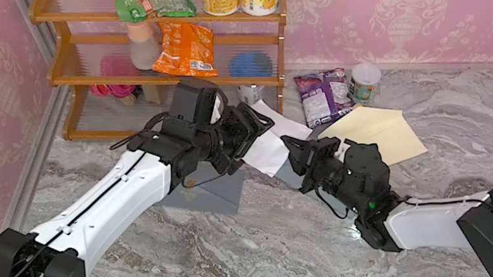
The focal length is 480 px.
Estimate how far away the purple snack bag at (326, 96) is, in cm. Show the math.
Opposite edges: (302, 102), (351, 90)
Physical size: about 12.6 cm
Apparent size = sqrt((351 - 302)^2 + (102 - 90)^2) = 50 px
Depth = focal length * physical size / apparent size = 480 * 12.6 / 50 = 121.0 cm
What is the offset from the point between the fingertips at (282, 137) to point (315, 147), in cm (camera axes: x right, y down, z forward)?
5.2, 1.1, -9.1
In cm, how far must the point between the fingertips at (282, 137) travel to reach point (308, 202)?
17.6
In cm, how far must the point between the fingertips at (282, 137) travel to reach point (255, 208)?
17.9
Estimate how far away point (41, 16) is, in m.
0.922
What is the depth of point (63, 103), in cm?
118.5
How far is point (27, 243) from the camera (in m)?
0.461
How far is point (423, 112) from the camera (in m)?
1.136
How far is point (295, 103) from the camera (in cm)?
115.6
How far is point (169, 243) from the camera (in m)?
0.934
